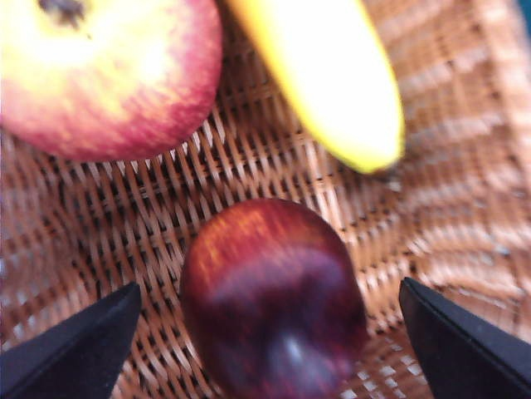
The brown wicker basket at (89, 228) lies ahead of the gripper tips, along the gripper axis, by 0.04 metres.
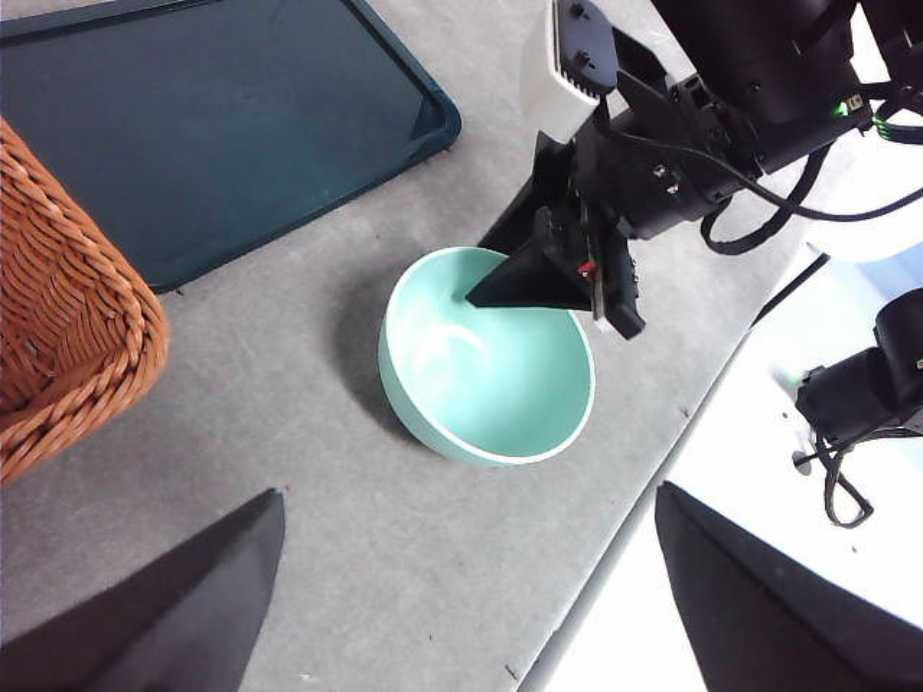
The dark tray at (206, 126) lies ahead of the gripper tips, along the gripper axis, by 0.28 metres.
